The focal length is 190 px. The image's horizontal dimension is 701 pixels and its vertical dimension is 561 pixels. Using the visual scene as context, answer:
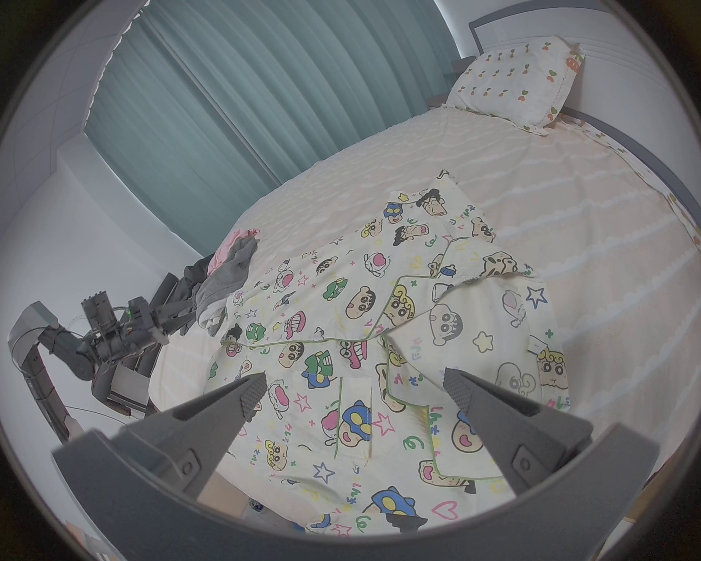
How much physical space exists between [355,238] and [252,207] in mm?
1370

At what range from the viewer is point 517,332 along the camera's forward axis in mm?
136

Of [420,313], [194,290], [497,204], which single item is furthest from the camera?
[194,290]

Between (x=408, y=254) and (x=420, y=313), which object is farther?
(x=408, y=254)

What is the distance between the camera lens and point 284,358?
0.271 m

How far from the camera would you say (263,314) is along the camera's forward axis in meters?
0.369

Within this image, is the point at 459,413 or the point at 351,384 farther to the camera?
the point at 351,384

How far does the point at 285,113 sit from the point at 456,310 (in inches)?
63.63

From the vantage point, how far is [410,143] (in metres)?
0.561

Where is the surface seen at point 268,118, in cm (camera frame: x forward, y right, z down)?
(105.7, -60.2, -120.1)

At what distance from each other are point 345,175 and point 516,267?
2.125ft

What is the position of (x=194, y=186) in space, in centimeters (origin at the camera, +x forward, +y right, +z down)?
(143.0, -155.8, -94.3)

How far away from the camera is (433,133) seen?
0.532 metres

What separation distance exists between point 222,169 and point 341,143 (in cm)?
108.3

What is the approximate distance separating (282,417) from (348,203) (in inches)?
18.67

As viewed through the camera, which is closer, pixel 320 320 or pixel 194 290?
pixel 320 320

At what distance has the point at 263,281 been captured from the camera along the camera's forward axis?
0.434m

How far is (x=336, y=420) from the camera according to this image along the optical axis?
18.5cm

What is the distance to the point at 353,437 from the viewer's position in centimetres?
16.6

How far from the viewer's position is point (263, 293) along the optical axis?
1.327 feet

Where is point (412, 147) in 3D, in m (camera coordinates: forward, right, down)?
(0.529, 0.204, -0.443)

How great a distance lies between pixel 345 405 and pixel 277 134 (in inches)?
66.23

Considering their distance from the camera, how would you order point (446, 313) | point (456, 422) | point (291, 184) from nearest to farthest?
point (456, 422) → point (446, 313) → point (291, 184)
